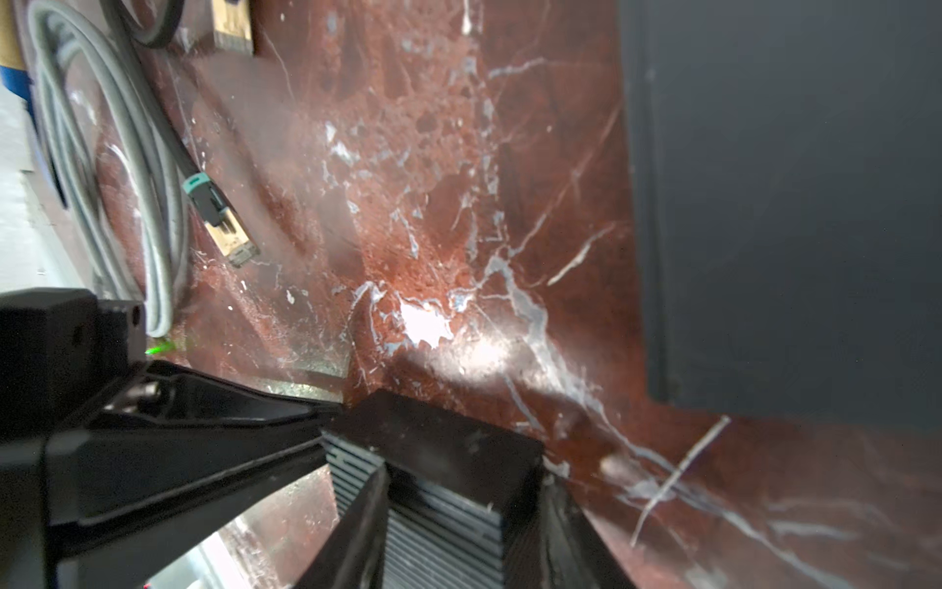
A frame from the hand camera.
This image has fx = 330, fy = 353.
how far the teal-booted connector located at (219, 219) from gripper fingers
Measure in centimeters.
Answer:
13.3 centimeters
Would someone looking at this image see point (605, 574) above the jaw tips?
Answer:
no
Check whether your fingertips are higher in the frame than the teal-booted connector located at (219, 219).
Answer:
no
